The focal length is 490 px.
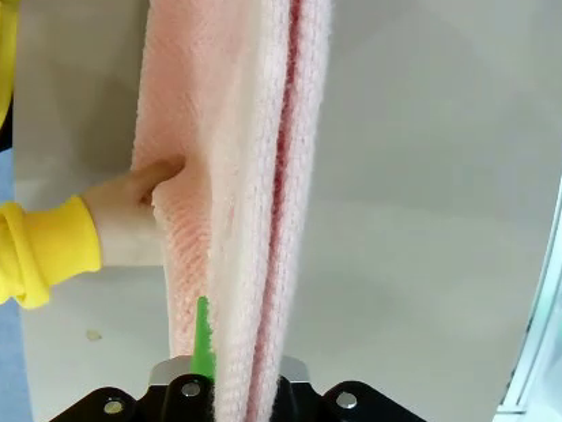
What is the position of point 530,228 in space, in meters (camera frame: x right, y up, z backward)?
(0.268, -0.020, -0.486)

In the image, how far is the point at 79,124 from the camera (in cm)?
48.6

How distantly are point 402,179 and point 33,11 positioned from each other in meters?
0.429

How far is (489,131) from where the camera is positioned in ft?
1.522

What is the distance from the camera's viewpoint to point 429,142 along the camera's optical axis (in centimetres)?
47.1

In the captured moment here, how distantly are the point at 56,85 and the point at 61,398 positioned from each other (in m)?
0.399

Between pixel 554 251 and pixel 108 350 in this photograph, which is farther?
pixel 554 251

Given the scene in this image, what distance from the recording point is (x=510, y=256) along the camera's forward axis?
0.494 meters

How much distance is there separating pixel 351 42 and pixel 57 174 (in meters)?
0.339

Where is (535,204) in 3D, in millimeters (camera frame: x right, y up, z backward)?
(271, 5, -479)

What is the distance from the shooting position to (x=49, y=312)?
54.2 cm

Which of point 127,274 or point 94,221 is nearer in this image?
point 94,221

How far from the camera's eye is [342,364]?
0.534 meters

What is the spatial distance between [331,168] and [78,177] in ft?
0.879

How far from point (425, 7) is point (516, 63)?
10.9cm

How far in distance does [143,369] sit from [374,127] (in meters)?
0.379

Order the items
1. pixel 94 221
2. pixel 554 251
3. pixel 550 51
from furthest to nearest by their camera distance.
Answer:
pixel 554 251
pixel 550 51
pixel 94 221

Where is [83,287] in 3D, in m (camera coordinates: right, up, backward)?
(-0.225, -0.090, -0.531)

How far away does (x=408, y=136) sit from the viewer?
0.471 metres

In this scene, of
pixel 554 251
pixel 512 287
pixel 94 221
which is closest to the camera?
pixel 94 221

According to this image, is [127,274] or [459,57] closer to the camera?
[459,57]

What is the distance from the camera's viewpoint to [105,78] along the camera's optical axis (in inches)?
18.60

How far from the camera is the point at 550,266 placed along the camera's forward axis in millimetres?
638
